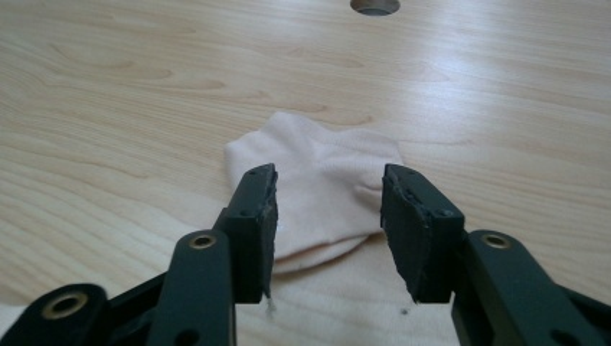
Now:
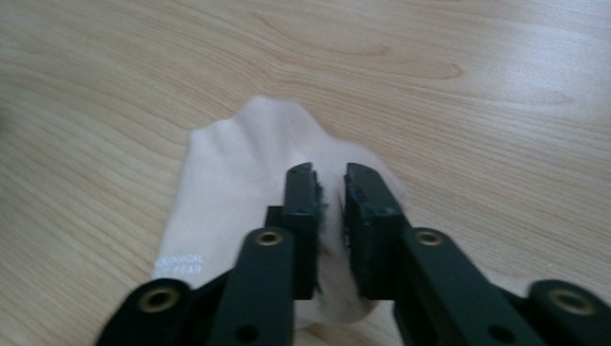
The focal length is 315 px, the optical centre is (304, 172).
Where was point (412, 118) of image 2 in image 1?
[127, 102]
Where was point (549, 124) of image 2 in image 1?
[205, 99]
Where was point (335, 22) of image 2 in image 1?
[105, 48]
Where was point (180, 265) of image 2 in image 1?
out of view
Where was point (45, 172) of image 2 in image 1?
out of view
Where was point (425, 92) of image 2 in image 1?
[142, 87]
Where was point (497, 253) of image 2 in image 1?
[141, 166]
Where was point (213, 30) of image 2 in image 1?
[14, 55]
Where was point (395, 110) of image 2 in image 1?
[118, 98]
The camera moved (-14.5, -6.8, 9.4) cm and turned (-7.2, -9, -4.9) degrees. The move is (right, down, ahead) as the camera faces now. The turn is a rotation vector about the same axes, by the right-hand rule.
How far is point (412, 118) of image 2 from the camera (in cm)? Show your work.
Same point in image 1: (127, 102)
Lens distortion: small
With the camera's turn undone = (127, 102) rotated by (7.2, 9, 4.9) degrees = (190, 53)
Parallax in x = 190 - 412 = -222 px
Pixels from centre = 190 - 304 = -114 px
Depth = (focal length × move right - pixels from centre × move ahead) / parallax = (315 × (-14.5) - (-114) × 9.4) / (-222) = (-4567.5 - (-1071.6)) / (-222) = -3495.9 / (-222) = 15.7 cm
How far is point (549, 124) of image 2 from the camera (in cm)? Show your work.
Same point in image 1: (205, 99)
Lens distortion: small
With the camera's turn undone = (205, 99) rotated by (7.2, 9, 4.9) degrees = (263, 53)
Parallax in x = 263 - 549 = -286 px
Pixels from centre = 263 - 304 = -41 px
Depth = (focal length × move right - pixels from centre × move ahead) / parallax = (315 × (-14.5) - (-41) × 9.4) / (-286) = (-4567.5 - (-385.4)) / (-286) = -4182.1 / (-286) = 14.6 cm
